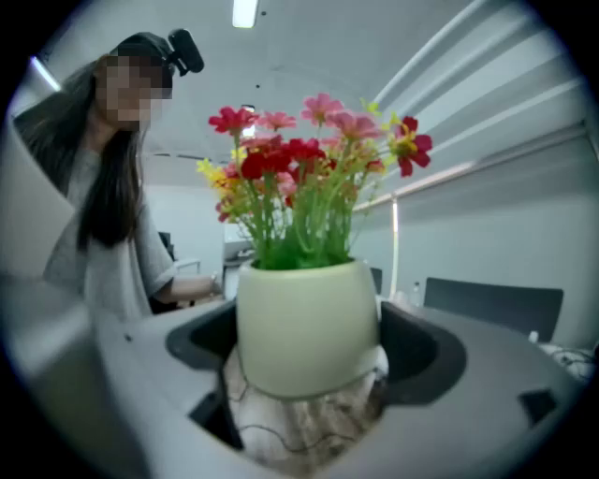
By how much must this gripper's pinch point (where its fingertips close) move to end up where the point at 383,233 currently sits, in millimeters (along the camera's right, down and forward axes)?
(893, -90, 1283)

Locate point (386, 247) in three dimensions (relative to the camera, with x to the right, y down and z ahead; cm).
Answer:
(88.7, 11.0, 133.6)

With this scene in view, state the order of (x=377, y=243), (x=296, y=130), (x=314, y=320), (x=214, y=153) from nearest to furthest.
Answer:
(x=314, y=320) < (x=377, y=243) < (x=296, y=130) < (x=214, y=153)

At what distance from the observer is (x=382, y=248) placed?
138.7cm

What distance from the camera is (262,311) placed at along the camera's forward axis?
0.064 m

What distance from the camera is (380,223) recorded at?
1428 millimetres

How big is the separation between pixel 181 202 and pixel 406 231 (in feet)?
14.245

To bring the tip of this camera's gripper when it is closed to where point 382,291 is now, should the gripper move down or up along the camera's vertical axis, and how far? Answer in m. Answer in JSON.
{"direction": "down", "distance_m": 0.528}

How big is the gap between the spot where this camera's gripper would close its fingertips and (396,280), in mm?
1457

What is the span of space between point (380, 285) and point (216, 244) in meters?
3.402

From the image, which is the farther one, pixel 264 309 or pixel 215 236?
pixel 215 236

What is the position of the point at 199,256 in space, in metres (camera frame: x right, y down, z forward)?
(-2.404, 0.476, 2.930)

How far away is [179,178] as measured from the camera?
9.215 feet

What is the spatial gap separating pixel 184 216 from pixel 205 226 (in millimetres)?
592

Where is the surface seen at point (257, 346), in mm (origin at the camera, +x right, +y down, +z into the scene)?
(-23, 60, 64)

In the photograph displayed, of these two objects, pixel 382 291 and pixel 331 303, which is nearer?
pixel 331 303

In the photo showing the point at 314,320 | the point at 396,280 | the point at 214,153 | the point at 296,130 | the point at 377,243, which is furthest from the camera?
the point at 214,153

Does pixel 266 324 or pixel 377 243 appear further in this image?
pixel 377 243

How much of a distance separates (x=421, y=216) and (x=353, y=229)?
989 millimetres

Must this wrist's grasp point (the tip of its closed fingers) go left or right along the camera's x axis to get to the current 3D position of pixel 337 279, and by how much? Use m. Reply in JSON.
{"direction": "right", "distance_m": 0.024}

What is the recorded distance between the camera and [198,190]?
3013 millimetres

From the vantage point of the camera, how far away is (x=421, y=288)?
2.994ft

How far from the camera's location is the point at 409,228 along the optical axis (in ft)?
3.527

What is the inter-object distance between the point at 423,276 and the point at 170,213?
459.3cm

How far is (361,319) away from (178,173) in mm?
4546

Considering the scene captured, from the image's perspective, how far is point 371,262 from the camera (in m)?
1.544

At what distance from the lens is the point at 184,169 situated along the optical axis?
9.427 feet
